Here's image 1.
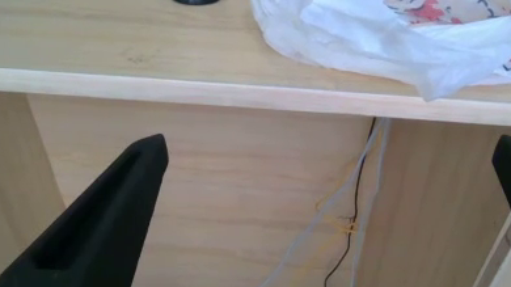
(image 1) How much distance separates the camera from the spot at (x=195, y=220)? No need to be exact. 106 centimeters.
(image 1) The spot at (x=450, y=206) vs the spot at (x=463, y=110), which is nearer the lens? The spot at (x=463, y=110).
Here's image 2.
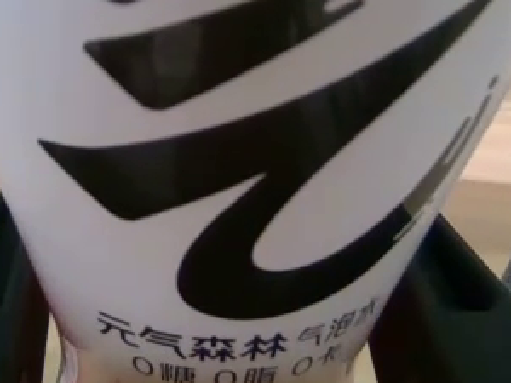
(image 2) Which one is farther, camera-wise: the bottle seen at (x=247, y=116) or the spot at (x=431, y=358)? The spot at (x=431, y=358).
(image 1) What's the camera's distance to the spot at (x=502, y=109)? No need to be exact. 29 centimeters.
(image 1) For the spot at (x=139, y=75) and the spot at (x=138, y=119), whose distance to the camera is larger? The spot at (x=138, y=119).
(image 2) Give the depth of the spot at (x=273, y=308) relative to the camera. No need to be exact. 7 centimeters.
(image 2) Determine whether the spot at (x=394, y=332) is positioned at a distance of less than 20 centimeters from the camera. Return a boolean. True
